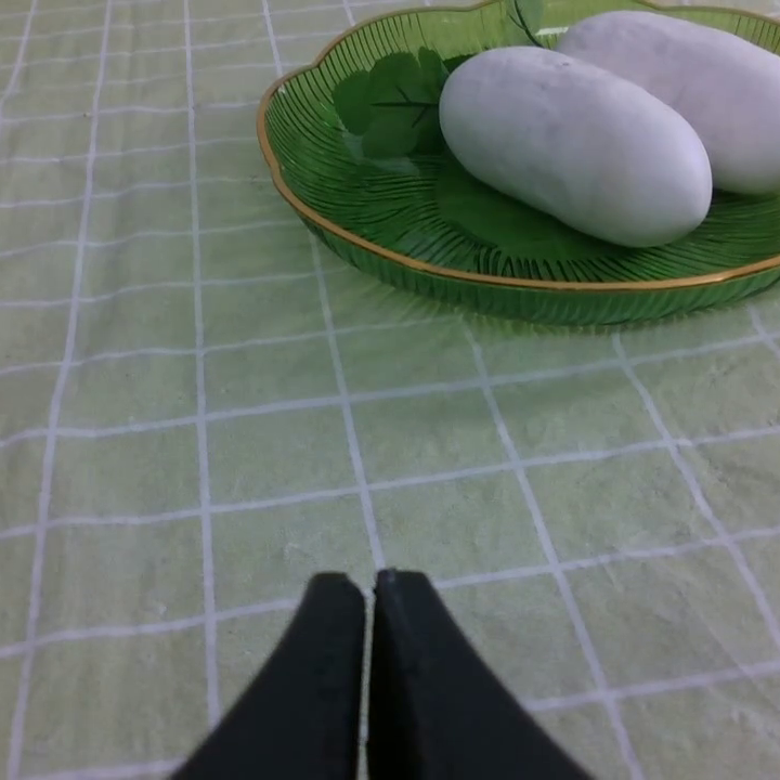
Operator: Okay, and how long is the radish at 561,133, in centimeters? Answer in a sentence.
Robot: The estimated length of the radish at 561,133 is 11.7 centimeters.
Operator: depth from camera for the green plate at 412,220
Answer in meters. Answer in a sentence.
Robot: The camera sees the green plate at 412,220 at a depth of 0.403 meters.
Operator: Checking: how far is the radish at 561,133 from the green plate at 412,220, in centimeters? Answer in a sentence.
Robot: The segment joining the radish at 561,133 and the green plate at 412,220 has a length of 7.1 centimeters.
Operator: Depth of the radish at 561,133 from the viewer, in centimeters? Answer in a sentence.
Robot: The estimated depth of the radish at 561,133 from the camera is 36.1 centimeters.
